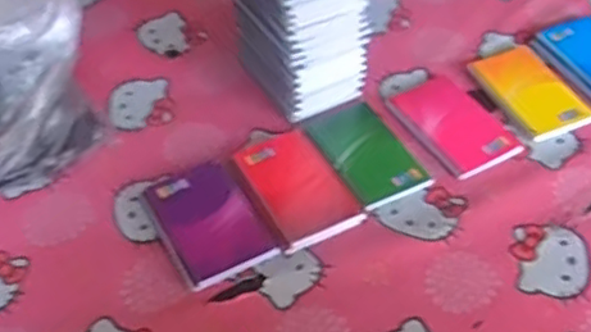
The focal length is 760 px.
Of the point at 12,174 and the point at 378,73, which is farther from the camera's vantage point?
the point at 378,73

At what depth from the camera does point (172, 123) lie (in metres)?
0.838

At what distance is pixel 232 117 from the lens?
2.734ft

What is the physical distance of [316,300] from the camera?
0.678 m

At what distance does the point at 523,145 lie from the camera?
80.1 centimetres

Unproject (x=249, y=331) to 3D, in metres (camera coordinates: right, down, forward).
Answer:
(-0.040, 0.144, 0.656)

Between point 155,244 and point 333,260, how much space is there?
6.71 inches

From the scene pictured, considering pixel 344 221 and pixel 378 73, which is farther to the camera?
pixel 378 73

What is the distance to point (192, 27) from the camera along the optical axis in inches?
37.21

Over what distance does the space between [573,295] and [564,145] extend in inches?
7.28

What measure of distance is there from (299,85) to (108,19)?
30.2 cm

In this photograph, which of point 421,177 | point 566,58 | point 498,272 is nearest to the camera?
point 498,272

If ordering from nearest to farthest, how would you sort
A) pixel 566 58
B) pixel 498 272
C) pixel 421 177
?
pixel 498 272, pixel 421 177, pixel 566 58

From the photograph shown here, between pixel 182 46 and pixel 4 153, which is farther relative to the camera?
pixel 182 46

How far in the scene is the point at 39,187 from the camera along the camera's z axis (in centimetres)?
77.7

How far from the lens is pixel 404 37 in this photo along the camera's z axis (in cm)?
94.0

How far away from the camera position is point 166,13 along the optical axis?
0.960 metres

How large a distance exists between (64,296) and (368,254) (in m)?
0.282

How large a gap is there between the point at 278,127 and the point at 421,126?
153 millimetres

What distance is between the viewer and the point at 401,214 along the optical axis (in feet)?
2.428

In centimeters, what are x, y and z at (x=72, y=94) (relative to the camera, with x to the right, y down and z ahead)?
(-23.0, -7.4, 78.7)

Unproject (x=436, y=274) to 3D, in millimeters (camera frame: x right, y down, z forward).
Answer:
(129, 100, 690)

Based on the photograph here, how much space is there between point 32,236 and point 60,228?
27 mm
